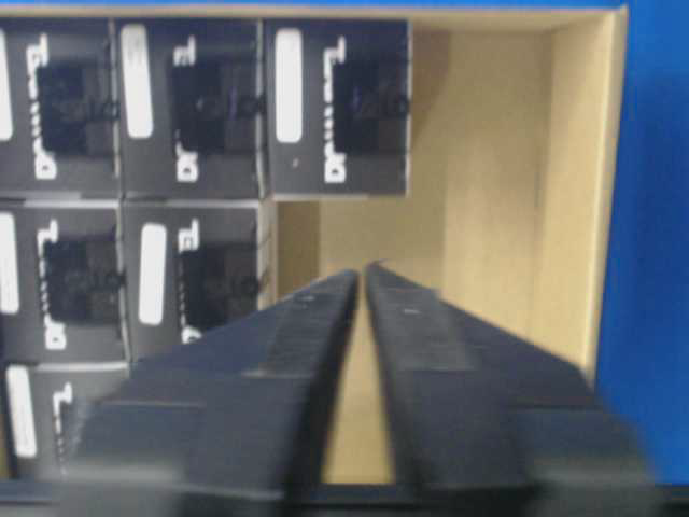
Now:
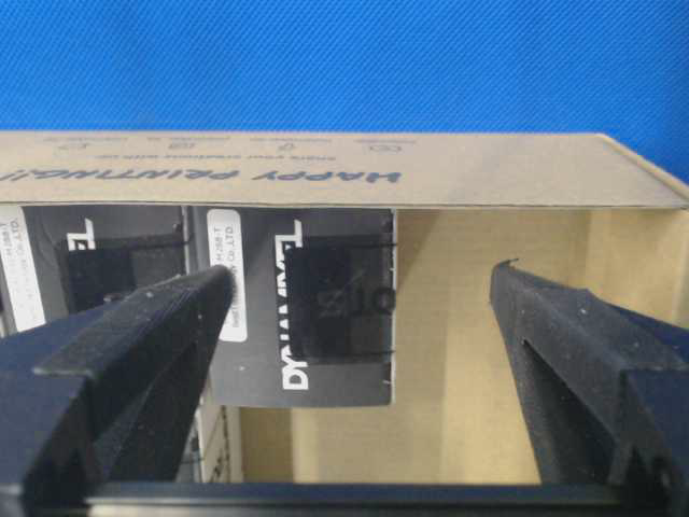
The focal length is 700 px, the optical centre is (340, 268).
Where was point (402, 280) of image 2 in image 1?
[411, 147]
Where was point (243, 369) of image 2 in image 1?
[296, 166]
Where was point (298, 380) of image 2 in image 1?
[337, 173]
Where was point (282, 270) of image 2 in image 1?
[328, 80]
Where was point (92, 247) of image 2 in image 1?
[192, 60]
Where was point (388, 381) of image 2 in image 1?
[403, 176]
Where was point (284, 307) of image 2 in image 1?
[328, 111]
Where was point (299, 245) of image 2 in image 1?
[342, 60]
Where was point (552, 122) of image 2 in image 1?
hidden
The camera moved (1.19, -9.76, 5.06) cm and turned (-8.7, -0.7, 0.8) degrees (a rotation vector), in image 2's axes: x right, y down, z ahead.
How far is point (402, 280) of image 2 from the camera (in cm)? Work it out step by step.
In image 1: (411, 147)
Lens distortion: small
With the camera's turn undone = (411, 147) rotated by (8.7, 0.7, -0.8) degrees = (420, 32)
Shift in y = 32 − 280 = -248 px
Pixels from centre = 32 − 268 = -236 px
Depth = (focal length × move down − pixels from centre × move ahead) / shift = (700 × (-9.76) − (-236) × 5.06) / (-248) = (-6832 − (-1194.16)) / (-248) = -5637.84 / (-248) = 22.7 cm
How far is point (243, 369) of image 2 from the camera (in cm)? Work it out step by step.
In image 1: (296, 166)
Lens distortion: small
With the camera's turn undone = (296, 166) rotated by (8.7, 0.7, -0.8) degrees = (301, 55)
Shift in y = 55 − 369 = -314 px
Pixels from centre = 55 − 268 = -213 px
Depth = (focal length × move down − pixels from centre × move ahead) / shift = (700 × (-9.76) − (-213) × 5.06) / (-314) = (-6832 − (-1077.78)) / (-314) = -5754.22 / (-314) = 18.3 cm
